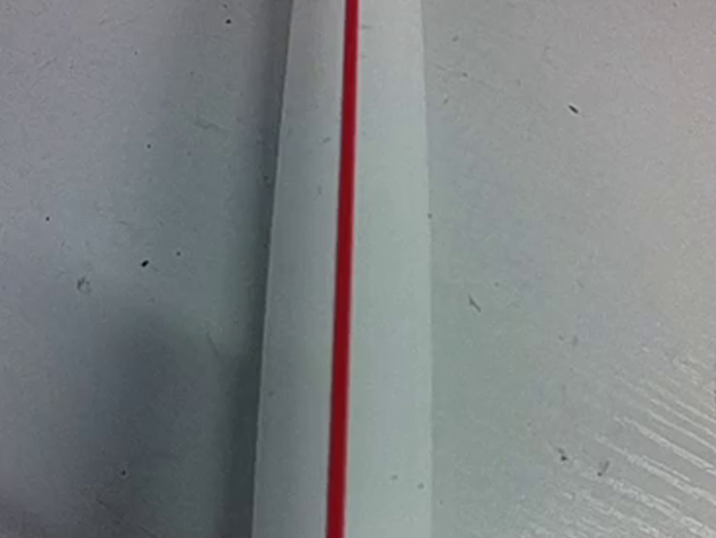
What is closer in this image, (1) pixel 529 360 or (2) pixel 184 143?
(1) pixel 529 360

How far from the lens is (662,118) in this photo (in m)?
0.133

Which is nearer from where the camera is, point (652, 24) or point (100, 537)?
point (100, 537)

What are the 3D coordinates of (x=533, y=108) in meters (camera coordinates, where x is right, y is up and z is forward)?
(0.037, 0.034, 0.134)

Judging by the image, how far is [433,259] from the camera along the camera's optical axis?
0.120 metres

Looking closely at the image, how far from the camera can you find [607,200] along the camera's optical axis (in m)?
0.125

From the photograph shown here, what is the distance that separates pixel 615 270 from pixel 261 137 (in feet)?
0.242

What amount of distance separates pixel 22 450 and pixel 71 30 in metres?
0.103

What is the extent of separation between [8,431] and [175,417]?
0.033 m

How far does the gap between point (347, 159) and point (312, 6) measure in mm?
45

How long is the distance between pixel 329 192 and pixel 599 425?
0.207 feet

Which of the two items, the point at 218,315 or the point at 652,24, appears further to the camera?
the point at 652,24

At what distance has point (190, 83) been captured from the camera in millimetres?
139

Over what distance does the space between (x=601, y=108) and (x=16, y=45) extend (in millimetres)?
141

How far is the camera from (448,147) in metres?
0.130

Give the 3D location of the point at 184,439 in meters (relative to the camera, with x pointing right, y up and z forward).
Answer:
(-0.029, -0.029, 0.108)

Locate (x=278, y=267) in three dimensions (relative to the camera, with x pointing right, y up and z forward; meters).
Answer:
(-0.014, 0.000, 0.118)

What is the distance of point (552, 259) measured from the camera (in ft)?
0.392

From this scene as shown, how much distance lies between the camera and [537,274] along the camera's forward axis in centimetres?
11.8

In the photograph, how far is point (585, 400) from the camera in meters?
0.108

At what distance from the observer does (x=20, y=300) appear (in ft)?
0.392
